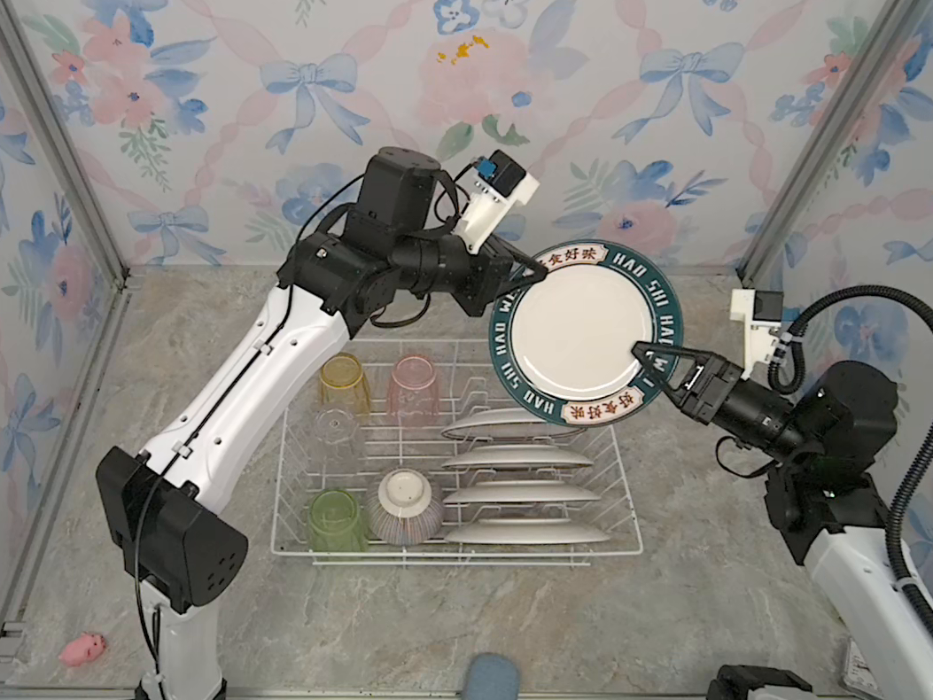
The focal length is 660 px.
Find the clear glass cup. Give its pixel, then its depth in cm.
(334, 438), 86.4 cm
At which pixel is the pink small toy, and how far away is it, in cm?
(84, 643), 81.0 cm
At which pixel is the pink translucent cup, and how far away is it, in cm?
(410, 402), 95.9 cm
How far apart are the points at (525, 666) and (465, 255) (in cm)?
52.1
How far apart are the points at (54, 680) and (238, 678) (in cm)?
22.1
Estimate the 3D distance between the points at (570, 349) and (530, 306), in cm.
6.4
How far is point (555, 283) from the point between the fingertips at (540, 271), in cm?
2.1
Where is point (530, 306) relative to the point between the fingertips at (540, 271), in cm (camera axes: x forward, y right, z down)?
0.0, -1.1, 3.7
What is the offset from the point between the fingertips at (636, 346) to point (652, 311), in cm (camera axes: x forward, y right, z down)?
-1.2, 1.2, -3.7
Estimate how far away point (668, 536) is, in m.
0.91
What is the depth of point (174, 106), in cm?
100.9
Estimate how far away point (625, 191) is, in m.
1.14
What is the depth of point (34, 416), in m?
0.99
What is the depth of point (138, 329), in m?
1.15
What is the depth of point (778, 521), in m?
0.59
